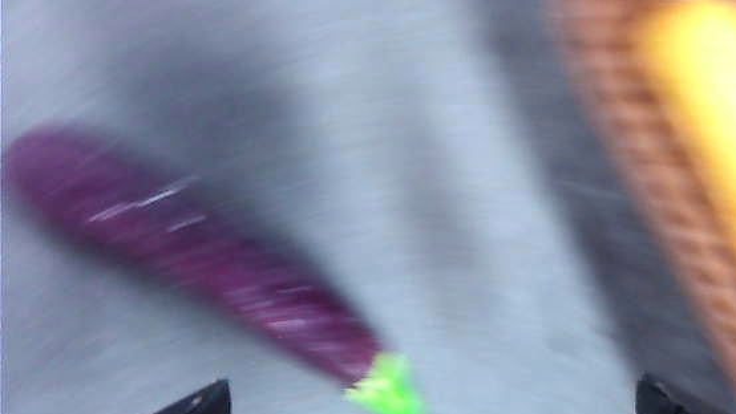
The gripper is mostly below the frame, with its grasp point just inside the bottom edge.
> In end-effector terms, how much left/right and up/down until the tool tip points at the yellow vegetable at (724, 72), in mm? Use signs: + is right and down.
[110, -63]
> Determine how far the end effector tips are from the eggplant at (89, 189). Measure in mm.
144
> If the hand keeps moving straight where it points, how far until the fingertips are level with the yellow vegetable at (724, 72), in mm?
128
